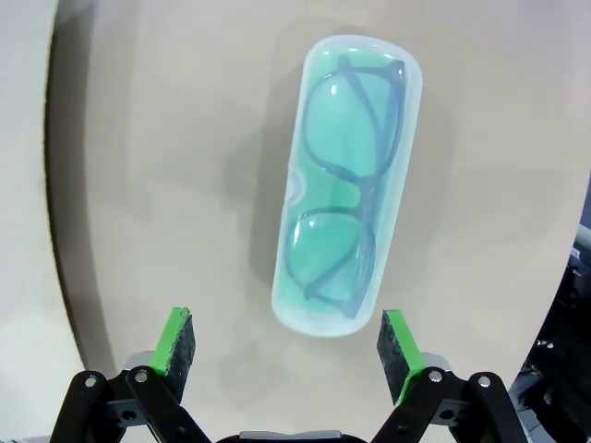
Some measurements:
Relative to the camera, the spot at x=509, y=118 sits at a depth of 0.181 metres.
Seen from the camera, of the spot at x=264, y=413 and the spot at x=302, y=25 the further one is the spot at x=264, y=413.
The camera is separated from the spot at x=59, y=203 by 0.189 metres.
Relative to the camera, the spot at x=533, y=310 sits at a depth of 0.235 metres.
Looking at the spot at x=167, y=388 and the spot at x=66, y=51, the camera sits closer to the spot at x=167, y=388.
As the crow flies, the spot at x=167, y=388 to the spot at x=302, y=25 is 0.183 metres.
